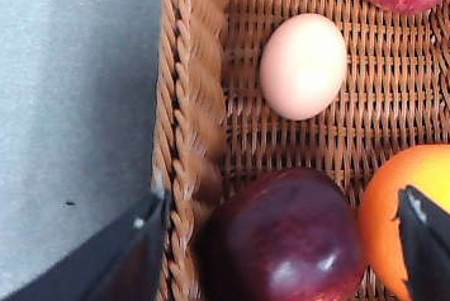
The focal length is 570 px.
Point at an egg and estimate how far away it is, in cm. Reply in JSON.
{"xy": [303, 65], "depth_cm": 28.4}
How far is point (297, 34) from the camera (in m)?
0.291
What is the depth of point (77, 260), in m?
0.094
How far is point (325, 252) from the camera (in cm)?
22.6
